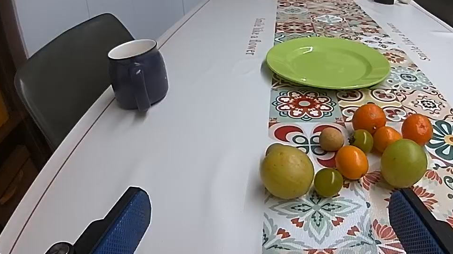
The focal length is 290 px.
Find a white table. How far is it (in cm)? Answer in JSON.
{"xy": [188, 165], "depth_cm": 31.1}
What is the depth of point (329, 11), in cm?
86.4
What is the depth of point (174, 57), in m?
0.576
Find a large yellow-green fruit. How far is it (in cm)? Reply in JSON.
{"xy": [287, 172], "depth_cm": 24.9}
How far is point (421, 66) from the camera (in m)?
0.524
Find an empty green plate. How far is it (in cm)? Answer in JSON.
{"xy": [328, 62], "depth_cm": 52.0}
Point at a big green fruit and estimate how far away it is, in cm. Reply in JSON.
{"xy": [403, 163], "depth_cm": 25.2}
